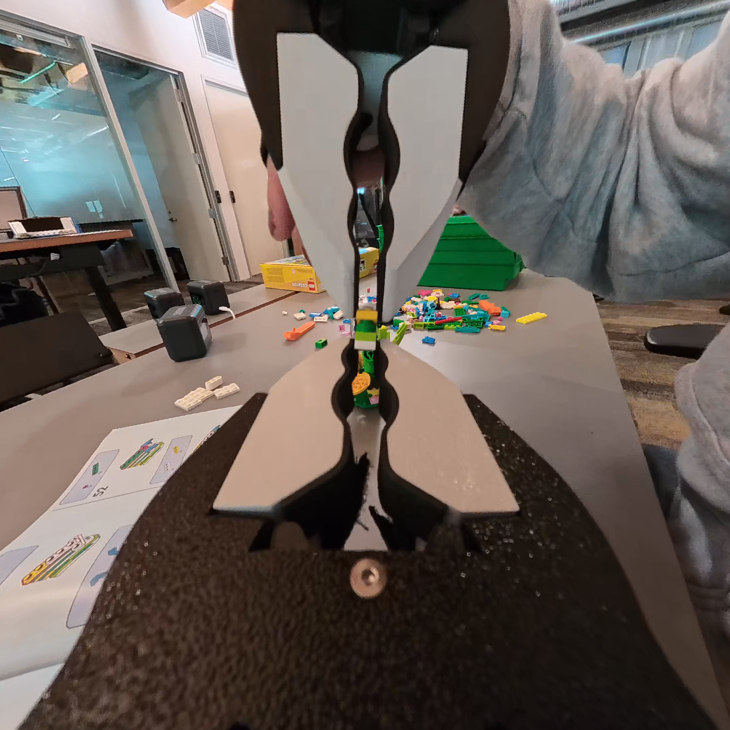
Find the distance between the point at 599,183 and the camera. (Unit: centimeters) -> I'd say 20.6 cm.
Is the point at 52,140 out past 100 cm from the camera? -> Yes.
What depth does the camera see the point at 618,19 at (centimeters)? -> Somewhere near 414.1 cm.
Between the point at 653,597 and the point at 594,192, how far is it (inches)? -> About 9.3 in apart.
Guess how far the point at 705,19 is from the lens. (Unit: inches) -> Looks like 153.6 in.
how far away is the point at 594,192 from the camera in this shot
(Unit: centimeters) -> Maybe 20.9 cm.
